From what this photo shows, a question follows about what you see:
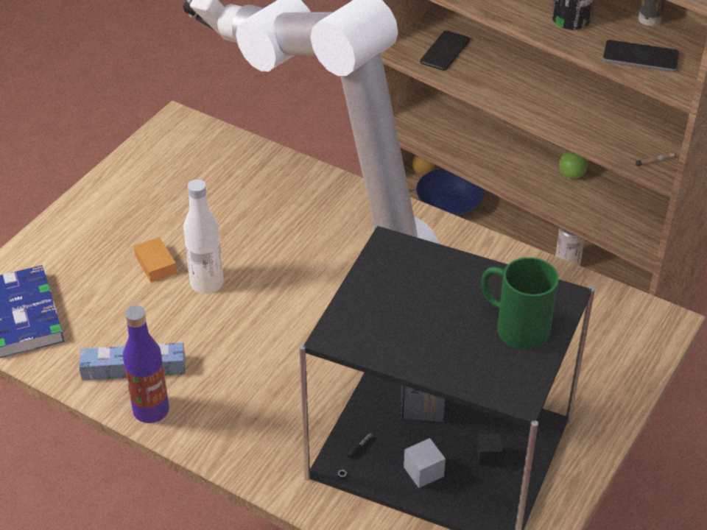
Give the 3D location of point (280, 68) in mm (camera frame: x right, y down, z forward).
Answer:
(-243, -650, 4421)

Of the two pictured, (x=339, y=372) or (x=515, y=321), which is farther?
(x=339, y=372)

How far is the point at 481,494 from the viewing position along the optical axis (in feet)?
6.76

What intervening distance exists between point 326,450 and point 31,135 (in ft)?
7.78

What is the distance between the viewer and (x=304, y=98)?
169.63 inches

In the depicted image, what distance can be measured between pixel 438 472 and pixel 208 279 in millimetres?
567

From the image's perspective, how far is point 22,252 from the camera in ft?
8.05

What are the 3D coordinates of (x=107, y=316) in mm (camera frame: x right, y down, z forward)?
(-431, 90, 2342)

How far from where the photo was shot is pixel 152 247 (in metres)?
2.43

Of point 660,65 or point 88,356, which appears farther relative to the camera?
point 660,65

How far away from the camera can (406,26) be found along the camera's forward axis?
3349mm

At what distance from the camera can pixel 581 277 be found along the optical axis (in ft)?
7.92

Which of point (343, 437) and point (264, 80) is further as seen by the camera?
point (264, 80)

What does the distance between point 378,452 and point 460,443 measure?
5.19 inches

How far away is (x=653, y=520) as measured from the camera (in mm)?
3157

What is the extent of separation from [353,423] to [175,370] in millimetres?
319

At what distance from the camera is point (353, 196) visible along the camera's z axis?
256.6 cm
